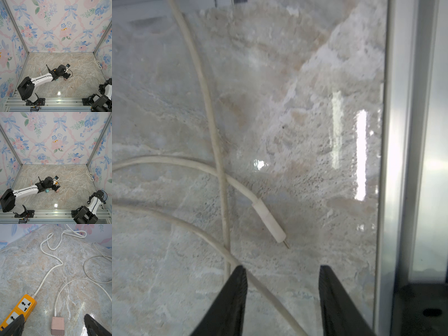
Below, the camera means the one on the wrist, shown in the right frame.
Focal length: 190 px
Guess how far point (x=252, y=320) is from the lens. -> 0.142 m
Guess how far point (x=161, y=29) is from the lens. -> 0.104 m
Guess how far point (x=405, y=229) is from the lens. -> 0.112 m
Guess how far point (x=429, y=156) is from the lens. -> 0.101 m
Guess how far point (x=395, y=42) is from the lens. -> 0.092 m
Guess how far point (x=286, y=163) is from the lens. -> 0.112 m
